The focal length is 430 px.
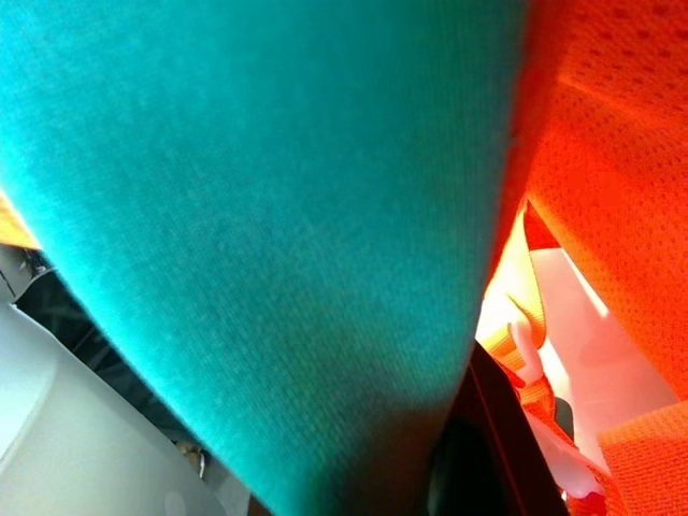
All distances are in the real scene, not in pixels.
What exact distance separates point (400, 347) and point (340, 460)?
0.018 m

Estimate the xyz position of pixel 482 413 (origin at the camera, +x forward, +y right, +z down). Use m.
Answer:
(0.062, 0.021, 0.023)

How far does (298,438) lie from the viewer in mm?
56

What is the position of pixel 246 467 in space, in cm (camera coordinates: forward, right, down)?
(6.0, -1.3, 3.0)

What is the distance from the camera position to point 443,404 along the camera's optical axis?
6.0 centimetres

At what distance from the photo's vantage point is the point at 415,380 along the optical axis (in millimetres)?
58

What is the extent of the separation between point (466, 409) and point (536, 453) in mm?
12

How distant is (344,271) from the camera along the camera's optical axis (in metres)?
0.054

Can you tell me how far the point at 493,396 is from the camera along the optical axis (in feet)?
0.214

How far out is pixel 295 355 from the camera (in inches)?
2.15

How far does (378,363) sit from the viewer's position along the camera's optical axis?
56mm

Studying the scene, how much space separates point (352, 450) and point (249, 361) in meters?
0.019

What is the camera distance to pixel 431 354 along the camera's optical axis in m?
0.058

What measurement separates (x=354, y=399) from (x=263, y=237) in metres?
0.024

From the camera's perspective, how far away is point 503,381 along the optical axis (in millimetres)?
68

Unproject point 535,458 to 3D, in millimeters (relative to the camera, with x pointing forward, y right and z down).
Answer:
(60, 28, 29)

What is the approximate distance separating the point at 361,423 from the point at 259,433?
0.046 feet
